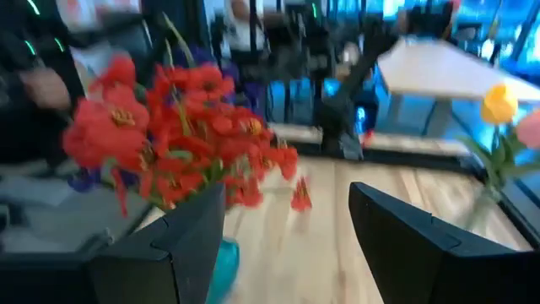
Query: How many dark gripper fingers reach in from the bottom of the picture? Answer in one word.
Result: Two
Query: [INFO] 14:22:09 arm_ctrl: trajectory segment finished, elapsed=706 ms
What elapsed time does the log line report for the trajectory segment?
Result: The log line reports an elapsed time of 706 ms.
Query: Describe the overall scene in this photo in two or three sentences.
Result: A bunch of red flowers stands over a light wooden table, seen between two dark gripper fingers. Yellow and pink blooms are at the right edge. The background is blurry, with another pale table and a bluish glow.
Query: Is the tool tip left of the point at (169, 118)?
Result: Nope
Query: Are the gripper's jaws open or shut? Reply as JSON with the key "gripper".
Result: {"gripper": "open"}
Query: Tell me the along-axis distance from the gripper's tips to the point at (169, 118).
Result: 9.5 cm
